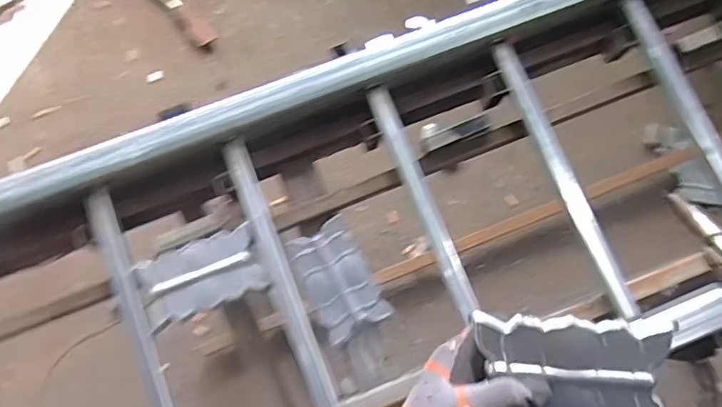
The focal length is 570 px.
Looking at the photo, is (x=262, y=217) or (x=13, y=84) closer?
(x=262, y=217)

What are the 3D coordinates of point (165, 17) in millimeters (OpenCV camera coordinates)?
(-581, -553, 1694)

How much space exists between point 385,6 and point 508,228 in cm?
76.2

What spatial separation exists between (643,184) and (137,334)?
1505 millimetres

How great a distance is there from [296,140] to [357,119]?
0.079 m

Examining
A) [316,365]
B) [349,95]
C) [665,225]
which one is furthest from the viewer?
[665,225]

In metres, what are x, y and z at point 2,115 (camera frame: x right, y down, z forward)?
(-1.087, -0.267, 1.724)

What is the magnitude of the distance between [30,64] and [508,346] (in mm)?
1841

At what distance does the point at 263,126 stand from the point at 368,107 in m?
0.128

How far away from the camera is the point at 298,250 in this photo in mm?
678

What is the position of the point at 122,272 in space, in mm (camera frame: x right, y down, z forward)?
(-268, 77, 638)

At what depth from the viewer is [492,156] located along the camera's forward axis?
159.3 centimetres

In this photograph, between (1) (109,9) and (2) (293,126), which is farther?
(1) (109,9)

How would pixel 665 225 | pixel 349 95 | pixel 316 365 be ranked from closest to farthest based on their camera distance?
1. pixel 316 365
2. pixel 349 95
3. pixel 665 225

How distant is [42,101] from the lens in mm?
1718

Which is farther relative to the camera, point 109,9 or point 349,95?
point 109,9

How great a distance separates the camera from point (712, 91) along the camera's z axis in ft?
5.353

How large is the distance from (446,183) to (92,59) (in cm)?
111.7

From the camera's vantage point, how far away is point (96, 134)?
66.75 inches

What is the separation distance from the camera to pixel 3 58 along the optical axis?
1751 mm

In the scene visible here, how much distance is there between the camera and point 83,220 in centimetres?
65.5

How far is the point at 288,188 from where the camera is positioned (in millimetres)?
714

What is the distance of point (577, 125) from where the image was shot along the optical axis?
1733mm
